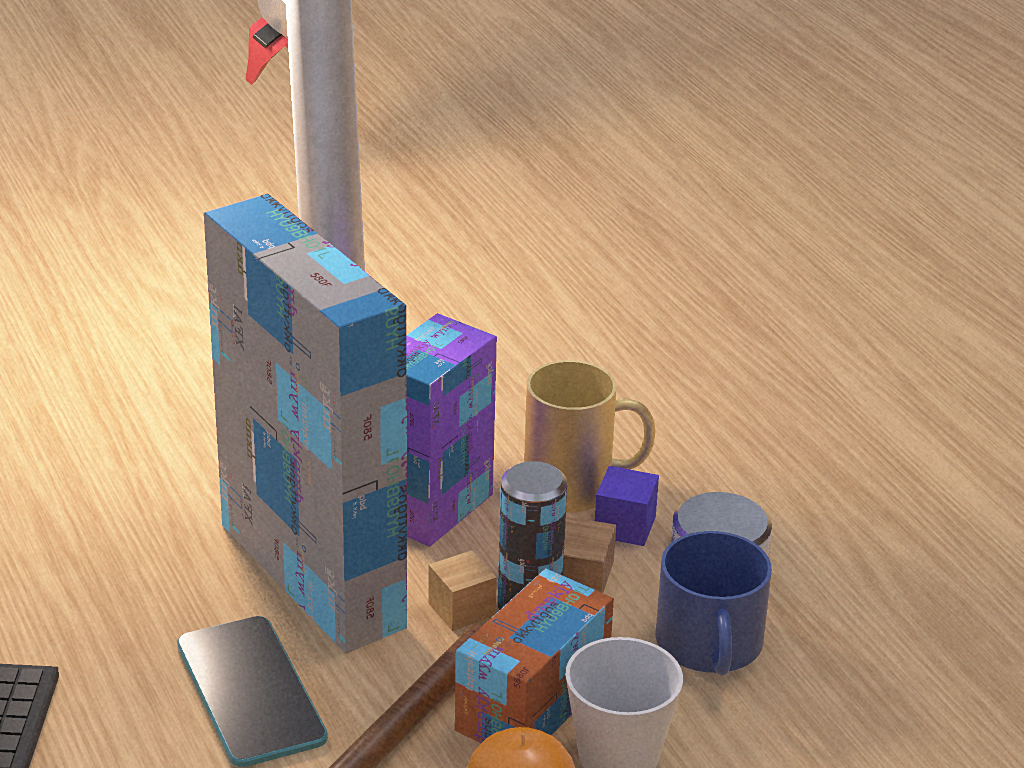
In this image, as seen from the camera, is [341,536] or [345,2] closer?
[341,536]

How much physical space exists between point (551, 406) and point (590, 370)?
0.075 meters

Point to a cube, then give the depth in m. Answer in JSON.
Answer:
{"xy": [628, 503], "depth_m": 1.882}

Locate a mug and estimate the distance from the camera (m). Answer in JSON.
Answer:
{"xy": [578, 426], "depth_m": 1.889}

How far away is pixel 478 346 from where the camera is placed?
185.1 cm

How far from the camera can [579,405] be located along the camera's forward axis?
6.449ft

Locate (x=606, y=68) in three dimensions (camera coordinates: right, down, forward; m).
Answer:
(0.116, -0.388, 2.701)

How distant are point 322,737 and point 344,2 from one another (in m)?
0.608

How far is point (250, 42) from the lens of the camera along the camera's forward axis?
2.196m

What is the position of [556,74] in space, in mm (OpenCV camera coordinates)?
(54, -378, 2683)

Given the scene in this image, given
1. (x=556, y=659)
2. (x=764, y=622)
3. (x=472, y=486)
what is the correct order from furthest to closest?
(x=472, y=486)
(x=764, y=622)
(x=556, y=659)

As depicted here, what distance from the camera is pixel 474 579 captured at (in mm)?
1792

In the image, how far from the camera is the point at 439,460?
185.5cm

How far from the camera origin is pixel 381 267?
2286mm

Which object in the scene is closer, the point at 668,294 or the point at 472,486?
the point at 472,486

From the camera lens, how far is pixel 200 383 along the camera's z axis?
2.096m

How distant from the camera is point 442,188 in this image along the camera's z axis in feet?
7.982

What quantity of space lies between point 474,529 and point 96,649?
346 millimetres

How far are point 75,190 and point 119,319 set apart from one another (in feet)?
0.914
